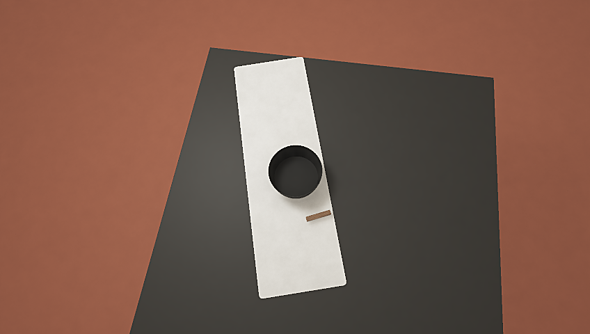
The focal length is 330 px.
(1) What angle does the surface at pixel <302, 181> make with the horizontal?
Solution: 0 degrees
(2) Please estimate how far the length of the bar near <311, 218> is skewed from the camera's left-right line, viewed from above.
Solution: 16 degrees
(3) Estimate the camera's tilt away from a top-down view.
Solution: 18 degrees
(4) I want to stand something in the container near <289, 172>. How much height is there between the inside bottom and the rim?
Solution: 5.8 centimeters
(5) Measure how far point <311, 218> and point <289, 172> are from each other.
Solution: 13.7 centimeters
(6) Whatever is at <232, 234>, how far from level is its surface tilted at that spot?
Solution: 0 degrees
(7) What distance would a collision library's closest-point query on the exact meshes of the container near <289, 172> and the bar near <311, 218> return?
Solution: 4.8 centimeters
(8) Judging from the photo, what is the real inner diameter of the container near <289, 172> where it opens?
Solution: 13.3 centimeters
